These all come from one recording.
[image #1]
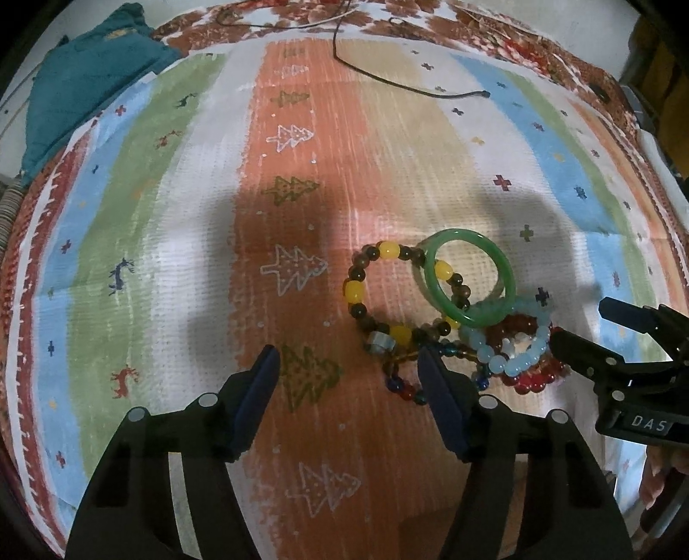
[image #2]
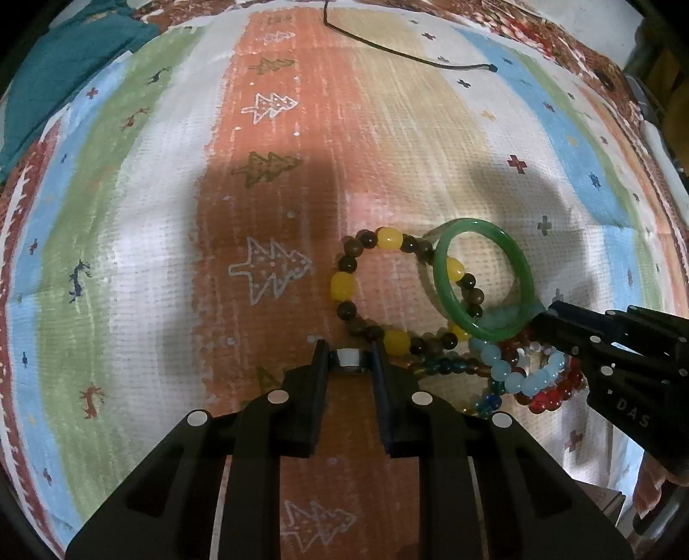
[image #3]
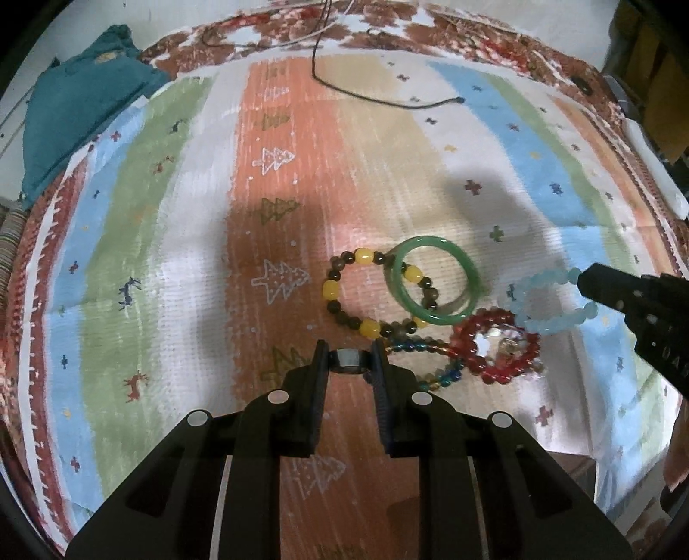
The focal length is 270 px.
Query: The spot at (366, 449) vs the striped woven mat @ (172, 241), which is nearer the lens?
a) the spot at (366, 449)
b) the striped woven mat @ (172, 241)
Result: a)
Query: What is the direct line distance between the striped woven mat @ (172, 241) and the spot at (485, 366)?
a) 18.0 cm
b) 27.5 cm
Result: b)
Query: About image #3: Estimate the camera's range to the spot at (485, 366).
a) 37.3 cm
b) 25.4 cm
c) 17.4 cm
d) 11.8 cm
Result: c)
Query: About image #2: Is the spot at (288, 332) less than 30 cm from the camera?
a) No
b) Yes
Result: b)
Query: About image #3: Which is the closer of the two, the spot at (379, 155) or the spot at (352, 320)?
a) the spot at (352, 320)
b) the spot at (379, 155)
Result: a)
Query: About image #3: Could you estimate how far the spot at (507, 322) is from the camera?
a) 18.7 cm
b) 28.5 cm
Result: a)
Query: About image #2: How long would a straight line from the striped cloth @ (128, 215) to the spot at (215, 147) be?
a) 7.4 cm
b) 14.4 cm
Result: a)
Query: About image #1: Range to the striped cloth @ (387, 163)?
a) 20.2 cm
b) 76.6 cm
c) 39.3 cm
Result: a)
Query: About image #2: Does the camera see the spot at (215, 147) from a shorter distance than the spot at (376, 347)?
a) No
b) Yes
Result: a)
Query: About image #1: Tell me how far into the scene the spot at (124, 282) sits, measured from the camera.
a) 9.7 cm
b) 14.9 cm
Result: b)
